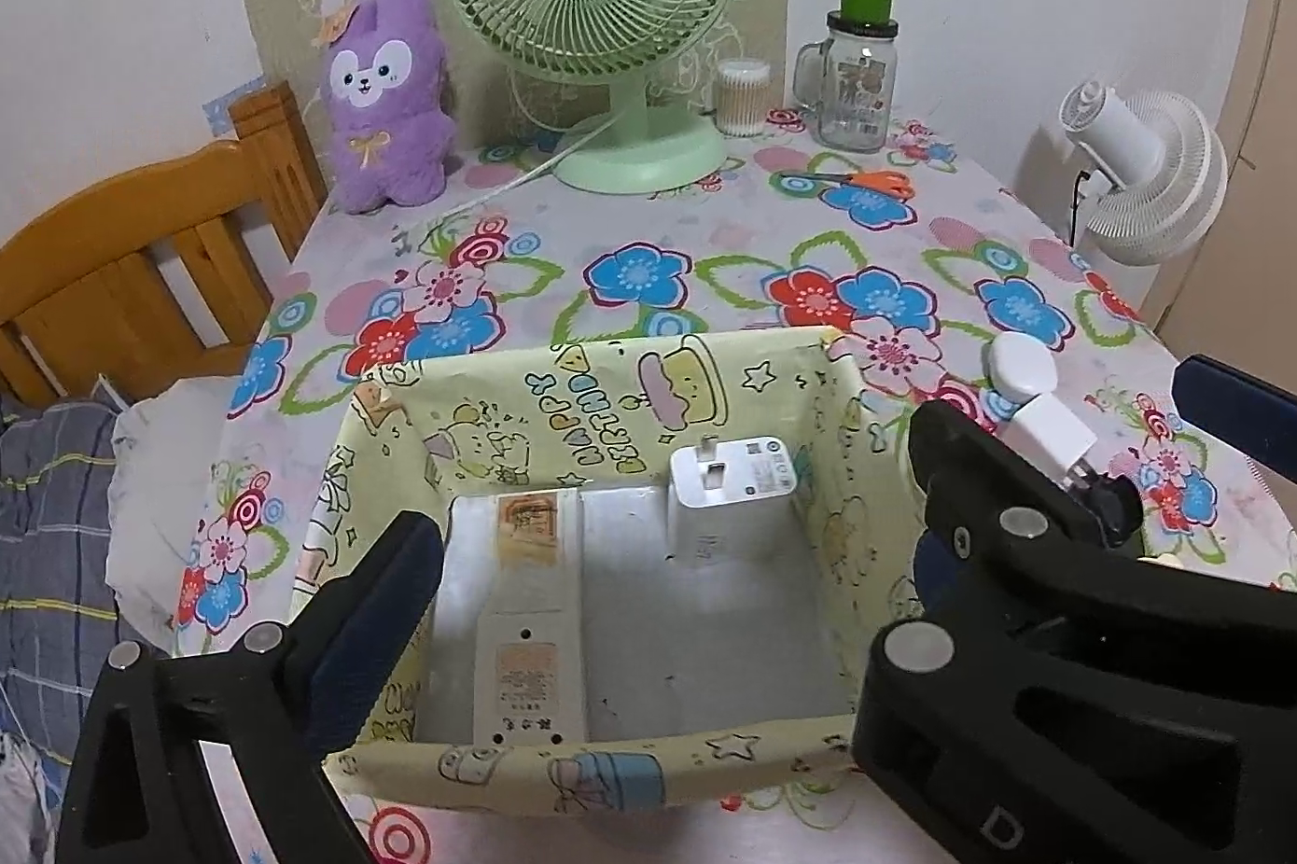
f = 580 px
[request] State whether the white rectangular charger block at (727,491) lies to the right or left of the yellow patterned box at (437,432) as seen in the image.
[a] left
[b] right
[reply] b
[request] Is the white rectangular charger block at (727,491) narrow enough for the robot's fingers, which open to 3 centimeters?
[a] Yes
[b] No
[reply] b
